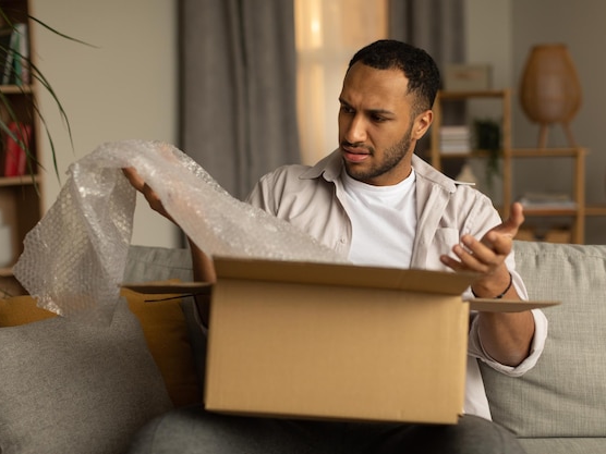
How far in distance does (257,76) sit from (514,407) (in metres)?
3.02

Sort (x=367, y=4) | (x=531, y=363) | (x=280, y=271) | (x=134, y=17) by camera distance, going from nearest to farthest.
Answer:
(x=280, y=271), (x=531, y=363), (x=134, y=17), (x=367, y=4)

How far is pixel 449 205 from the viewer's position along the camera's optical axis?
189cm

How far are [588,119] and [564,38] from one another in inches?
18.8

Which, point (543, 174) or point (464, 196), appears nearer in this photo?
point (464, 196)

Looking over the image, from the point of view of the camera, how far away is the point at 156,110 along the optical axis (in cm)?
448

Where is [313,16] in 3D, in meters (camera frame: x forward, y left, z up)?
(4.94, -0.06, 1.13)

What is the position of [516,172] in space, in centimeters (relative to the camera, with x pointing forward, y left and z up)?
(538, -125, 32)

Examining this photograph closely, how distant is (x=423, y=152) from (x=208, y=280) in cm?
354

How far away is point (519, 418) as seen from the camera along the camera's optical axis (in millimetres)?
1918

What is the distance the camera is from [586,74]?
4.94 m

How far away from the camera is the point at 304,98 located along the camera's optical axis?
4.94m

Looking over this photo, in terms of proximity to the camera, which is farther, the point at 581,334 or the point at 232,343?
the point at 581,334

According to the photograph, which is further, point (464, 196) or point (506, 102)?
point (506, 102)

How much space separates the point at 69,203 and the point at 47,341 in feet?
1.09

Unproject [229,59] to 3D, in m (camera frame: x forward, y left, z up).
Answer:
(4.59, 0.37, 0.84)

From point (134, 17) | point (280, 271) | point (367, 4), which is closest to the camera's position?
point (280, 271)

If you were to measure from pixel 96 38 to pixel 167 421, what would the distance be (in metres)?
3.08

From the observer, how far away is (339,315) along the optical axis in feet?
4.38

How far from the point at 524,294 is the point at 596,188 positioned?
11.4 ft

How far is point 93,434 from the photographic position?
164cm

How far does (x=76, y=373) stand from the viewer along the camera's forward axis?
5.55 ft

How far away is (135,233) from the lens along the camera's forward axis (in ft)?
14.3
